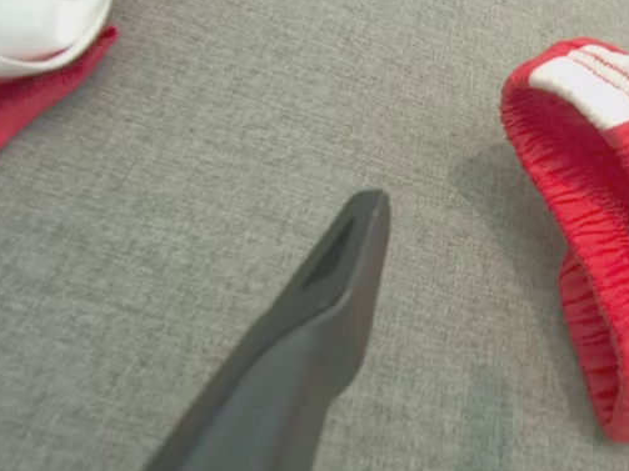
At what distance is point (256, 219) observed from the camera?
14.9cm

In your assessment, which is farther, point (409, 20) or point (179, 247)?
point (409, 20)

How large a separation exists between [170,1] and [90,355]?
10.2 centimetres

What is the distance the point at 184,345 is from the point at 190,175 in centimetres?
4.1

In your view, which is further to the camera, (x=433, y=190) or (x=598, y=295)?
(x=433, y=190)

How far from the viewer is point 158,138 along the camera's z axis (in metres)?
0.157

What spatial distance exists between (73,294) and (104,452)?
0.031 meters

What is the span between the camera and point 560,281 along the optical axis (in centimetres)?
15.0

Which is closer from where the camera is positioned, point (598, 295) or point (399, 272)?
point (598, 295)

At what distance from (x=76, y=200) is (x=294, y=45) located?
74mm

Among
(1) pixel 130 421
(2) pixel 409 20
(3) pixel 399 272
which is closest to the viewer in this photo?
(1) pixel 130 421

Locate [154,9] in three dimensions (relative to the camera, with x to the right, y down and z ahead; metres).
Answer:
(-0.043, -0.062, 0.180)

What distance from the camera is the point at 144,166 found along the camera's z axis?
0.152 meters

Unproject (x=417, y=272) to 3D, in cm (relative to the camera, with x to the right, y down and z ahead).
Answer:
(2.4, 0.9, 14.8)

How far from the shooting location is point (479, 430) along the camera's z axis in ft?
0.431

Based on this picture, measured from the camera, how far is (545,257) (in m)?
0.157

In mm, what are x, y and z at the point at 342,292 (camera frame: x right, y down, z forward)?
(4, 8, 85)

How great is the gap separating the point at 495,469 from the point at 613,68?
0.310 feet

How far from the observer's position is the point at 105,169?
0.150 metres

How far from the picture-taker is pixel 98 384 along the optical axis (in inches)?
5.00

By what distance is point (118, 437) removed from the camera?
123 mm

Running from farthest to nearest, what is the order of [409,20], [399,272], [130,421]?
1. [409,20]
2. [399,272]
3. [130,421]

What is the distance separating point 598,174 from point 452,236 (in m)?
0.041
